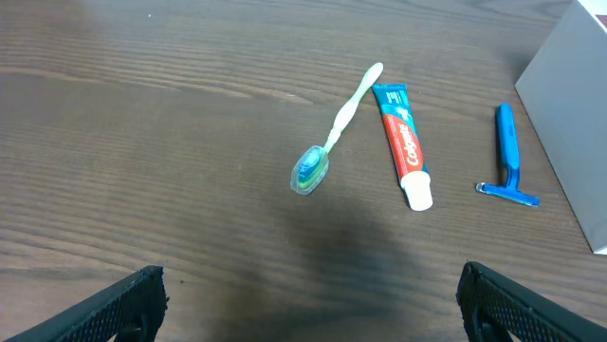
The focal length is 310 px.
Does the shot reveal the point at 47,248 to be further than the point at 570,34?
No

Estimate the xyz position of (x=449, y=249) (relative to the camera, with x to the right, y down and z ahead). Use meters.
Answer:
(0.101, 0.055, 0.217)

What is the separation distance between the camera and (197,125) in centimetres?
28.3

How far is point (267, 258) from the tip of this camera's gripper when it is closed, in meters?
0.121

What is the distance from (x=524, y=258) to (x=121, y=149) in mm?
327

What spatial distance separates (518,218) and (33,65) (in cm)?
49.4

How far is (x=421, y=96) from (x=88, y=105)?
0.330 meters

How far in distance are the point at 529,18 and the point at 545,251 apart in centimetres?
35.6

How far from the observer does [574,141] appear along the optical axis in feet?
0.778

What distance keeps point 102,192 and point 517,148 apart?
336 millimetres

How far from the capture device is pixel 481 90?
0.321m

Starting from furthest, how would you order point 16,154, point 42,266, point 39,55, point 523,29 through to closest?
point 523,29
point 39,55
point 16,154
point 42,266

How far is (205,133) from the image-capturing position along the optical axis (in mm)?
278

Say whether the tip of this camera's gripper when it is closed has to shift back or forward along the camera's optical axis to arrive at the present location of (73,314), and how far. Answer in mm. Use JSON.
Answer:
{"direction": "back", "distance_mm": 29}

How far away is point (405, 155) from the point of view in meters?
0.242

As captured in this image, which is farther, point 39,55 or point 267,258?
point 39,55

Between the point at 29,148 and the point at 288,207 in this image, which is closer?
the point at 288,207

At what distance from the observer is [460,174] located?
0.255 metres

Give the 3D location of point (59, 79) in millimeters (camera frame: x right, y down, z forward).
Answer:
(-259, -97, 320)

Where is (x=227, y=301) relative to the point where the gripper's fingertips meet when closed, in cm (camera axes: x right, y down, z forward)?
(-4.9, 4.8, 9.8)

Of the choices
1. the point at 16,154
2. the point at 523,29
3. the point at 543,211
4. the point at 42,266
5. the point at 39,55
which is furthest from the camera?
the point at 523,29

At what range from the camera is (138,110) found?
0.964ft

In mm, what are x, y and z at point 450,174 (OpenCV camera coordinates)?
(121, 2, 255)

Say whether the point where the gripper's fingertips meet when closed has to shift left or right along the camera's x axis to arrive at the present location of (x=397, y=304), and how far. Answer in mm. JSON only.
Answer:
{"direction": "right", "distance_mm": 59}

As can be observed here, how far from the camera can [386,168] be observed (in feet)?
0.845

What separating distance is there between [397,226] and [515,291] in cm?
15.6

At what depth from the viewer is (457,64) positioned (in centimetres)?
34.8
